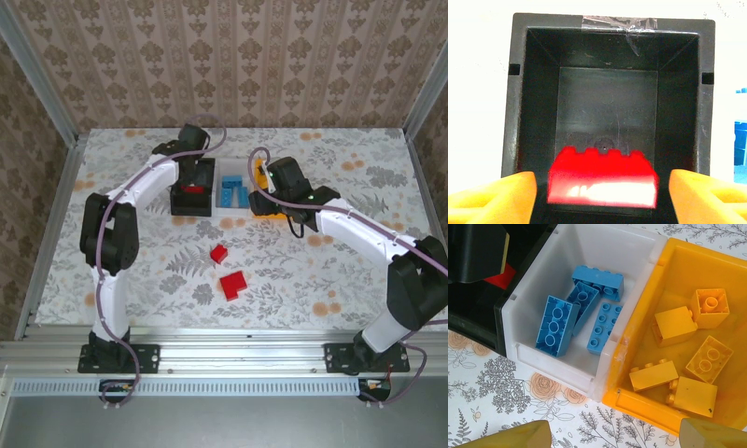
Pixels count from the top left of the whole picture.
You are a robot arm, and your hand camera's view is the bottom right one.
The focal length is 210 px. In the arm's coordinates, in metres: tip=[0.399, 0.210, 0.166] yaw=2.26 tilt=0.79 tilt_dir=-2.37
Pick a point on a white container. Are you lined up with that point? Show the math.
White container: pixel (579, 253)
Where the gripper would land if lowered straight down: (625, 426)
Gap right in the picture ≈ -0.050 m
Gap up in the picture ≈ 0.215 m
Picture right, in the arm's axes = (cos(yaw), sin(yaw)) = (cos(2.26), sin(2.26)) = (-0.636, 0.772)
Picture up, in the arm's axes = (-sin(yaw), cos(yaw)) = (-0.772, -0.636)
Move = gap right × picture right + gap up × picture up = -0.050 × (-0.636, 0.772) + 0.215 × (-0.772, -0.636) = (-0.134, -0.175) m
Goal = tip + move = (0.399, 0.210) + (-0.134, -0.175) = (0.265, 0.035) m
Distance to move = √((-0.134)² + (-0.175)²) = 0.220 m
Lined up (within 0.02 m)? 0.220 ≥ 0.02, so no
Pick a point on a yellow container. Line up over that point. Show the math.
Yellow container: pixel (685, 261)
Where the gripper would land if lowered straight down: (625, 426)
Gap right in the picture ≈ 0.071 m
Gap up in the picture ≈ 0.160 m
Picture right, in the arm's axes = (cos(yaw), sin(yaw)) = (cos(2.26), sin(2.26)) = (-0.636, 0.772)
Picture up, in the arm's axes = (-sin(yaw), cos(yaw)) = (-0.772, -0.636)
Move = gap right × picture right + gap up × picture up = 0.071 × (-0.636, 0.772) + 0.160 × (-0.772, -0.636) = (-0.169, -0.047) m
Goal = tip + move = (0.399, 0.210) + (-0.169, -0.047) = (0.230, 0.163) m
Distance to move = √((-0.169)² + (-0.047)²) = 0.175 m
Lined up already (within 0.02 m)? 0.175 ≥ 0.02, so no
